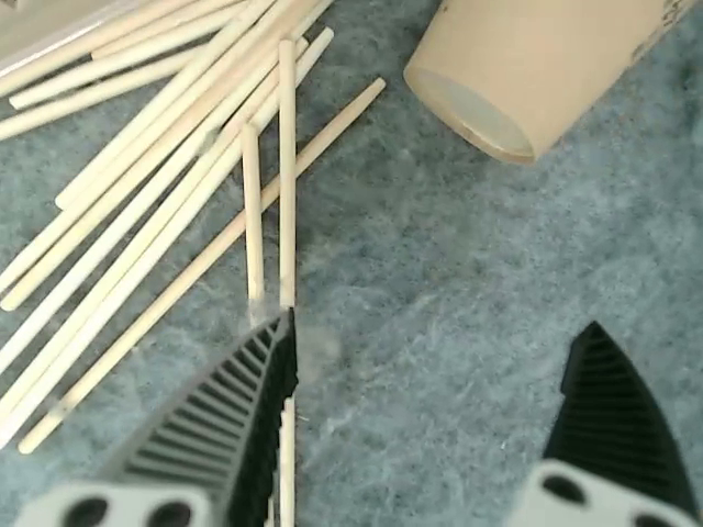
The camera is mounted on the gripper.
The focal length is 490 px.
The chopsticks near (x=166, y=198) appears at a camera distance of 0.17 m.
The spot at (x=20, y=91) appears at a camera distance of 0.17 m.
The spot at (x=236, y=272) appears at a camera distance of 0.17 m.
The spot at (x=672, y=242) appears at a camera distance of 0.17 m.
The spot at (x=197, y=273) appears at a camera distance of 0.17 m.
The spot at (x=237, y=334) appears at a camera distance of 0.18 m.
